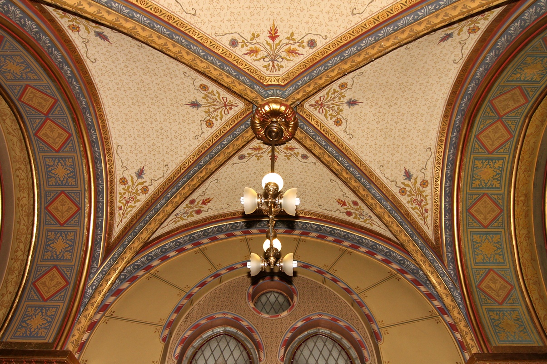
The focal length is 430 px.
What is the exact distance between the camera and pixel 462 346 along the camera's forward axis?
604 cm

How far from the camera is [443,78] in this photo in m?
5.99

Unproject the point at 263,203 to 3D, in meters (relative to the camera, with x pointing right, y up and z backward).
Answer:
(-0.10, -0.21, -4.24)

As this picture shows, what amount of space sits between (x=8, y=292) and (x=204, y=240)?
10.3ft

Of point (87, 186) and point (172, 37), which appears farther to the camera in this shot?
point (87, 186)

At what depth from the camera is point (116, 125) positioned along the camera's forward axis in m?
6.51

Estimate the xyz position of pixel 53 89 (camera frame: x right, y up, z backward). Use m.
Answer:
(-2.95, 1.24, -5.88)

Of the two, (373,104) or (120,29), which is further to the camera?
(373,104)

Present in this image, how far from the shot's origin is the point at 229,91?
6080 mm

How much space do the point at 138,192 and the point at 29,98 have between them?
6.58 ft

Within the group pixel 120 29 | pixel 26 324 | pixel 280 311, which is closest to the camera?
pixel 120 29

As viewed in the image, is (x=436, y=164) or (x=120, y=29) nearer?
(x=120, y=29)

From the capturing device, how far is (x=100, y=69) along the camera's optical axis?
5.92 metres

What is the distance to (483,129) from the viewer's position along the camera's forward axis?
20.3 ft

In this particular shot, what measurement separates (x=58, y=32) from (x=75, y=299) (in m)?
3.66

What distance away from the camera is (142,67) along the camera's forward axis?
5.97 m

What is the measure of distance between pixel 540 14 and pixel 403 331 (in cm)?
451

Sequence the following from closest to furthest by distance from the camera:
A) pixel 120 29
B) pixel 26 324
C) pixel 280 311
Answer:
1. pixel 120 29
2. pixel 26 324
3. pixel 280 311

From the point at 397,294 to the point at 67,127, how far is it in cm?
567

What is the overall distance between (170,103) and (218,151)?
104 cm

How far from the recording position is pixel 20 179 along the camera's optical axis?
6.56 meters

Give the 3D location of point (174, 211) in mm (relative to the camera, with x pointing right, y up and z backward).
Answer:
(-1708, -515, -7463)

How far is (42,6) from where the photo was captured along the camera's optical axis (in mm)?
5097
